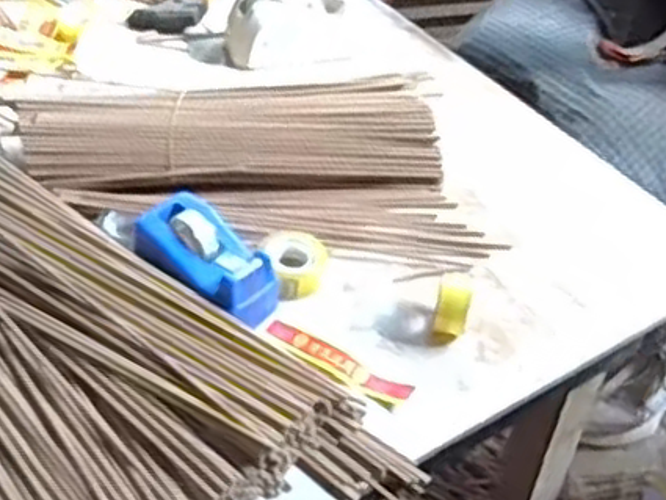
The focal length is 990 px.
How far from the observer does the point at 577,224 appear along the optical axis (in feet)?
2.562

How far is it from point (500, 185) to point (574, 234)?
69 mm

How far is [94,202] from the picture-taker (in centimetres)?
71.6

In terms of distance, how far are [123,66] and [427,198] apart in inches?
11.96

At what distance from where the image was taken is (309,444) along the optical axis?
1.966 ft

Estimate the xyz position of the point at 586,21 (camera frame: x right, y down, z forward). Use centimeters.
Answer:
(24.5, -22.1, 99.9)

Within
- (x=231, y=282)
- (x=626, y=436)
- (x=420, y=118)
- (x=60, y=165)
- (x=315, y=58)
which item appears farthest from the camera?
(x=626, y=436)

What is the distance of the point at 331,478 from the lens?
1.926 ft

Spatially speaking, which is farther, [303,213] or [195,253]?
[303,213]

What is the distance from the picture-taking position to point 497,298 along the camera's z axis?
2.325 ft

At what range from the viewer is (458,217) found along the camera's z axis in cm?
76.8

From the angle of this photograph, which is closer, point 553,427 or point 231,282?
point 231,282

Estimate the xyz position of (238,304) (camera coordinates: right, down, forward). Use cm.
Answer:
(-6.1, 3.6, 64.0)

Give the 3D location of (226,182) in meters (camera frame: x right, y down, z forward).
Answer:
(-0.081, -0.051, 0.752)

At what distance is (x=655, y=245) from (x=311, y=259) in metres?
0.270

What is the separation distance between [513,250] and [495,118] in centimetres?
17.2

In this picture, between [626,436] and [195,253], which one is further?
[626,436]

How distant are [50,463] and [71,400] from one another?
1.64 inches

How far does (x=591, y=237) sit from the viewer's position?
0.772 metres

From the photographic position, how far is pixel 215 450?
1.882 ft

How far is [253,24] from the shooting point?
871 millimetres

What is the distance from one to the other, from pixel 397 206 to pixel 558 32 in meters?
0.319

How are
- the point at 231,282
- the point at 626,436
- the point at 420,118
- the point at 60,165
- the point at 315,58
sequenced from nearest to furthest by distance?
the point at 231,282, the point at 60,165, the point at 420,118, the point at 315,58, the point at 626,436
